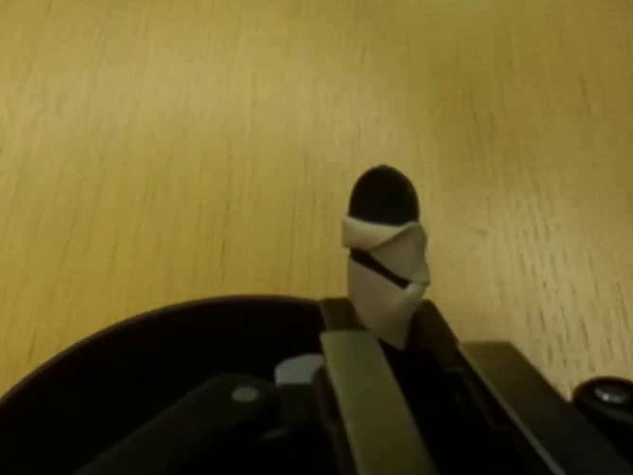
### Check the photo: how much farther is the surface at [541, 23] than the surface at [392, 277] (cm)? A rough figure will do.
20 cm

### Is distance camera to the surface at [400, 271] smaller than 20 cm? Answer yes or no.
Yes

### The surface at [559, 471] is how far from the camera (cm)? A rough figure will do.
10 cm

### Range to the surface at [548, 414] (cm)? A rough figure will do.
11 cm

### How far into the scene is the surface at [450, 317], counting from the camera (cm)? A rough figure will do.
26 cm

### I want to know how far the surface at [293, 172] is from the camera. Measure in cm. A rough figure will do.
29 cm

